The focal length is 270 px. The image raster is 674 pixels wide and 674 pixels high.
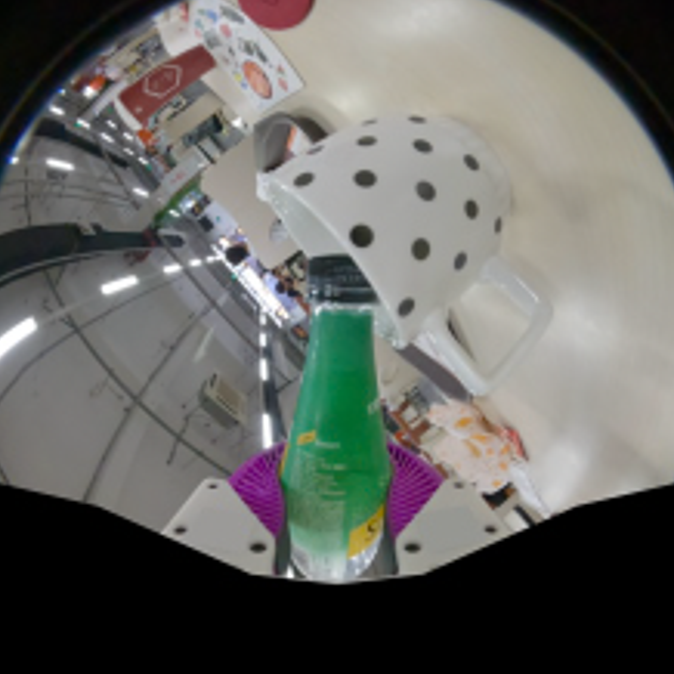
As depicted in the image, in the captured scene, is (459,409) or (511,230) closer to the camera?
(511,230)

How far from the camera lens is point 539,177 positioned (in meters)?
0.063

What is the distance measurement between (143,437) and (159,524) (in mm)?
1252

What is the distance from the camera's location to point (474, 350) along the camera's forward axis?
24.5 cm

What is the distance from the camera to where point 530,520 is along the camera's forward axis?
1.846ft

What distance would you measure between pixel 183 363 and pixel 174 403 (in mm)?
1055

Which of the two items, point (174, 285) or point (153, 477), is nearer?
point (153, 477)

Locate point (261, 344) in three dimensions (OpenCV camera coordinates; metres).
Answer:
(-2.123, 0.213, 7.374)

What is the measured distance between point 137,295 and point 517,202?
5.842 meters

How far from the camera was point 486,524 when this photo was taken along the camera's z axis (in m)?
0.060

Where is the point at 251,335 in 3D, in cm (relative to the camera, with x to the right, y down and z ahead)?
(-238.3, -4.7, 732.5)

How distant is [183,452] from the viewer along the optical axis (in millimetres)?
3321

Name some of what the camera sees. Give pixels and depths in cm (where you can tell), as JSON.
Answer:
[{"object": "green bottle", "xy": [338, 428]}, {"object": "room showed ceiling lights", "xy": [115, 285], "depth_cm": 274.3}]

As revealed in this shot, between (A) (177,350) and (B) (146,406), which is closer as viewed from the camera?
(B) (146,406)

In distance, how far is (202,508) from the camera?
69 mm

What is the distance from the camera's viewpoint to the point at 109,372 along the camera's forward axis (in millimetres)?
2729

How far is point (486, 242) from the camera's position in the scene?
0.087m

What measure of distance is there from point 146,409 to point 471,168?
4.289 meters
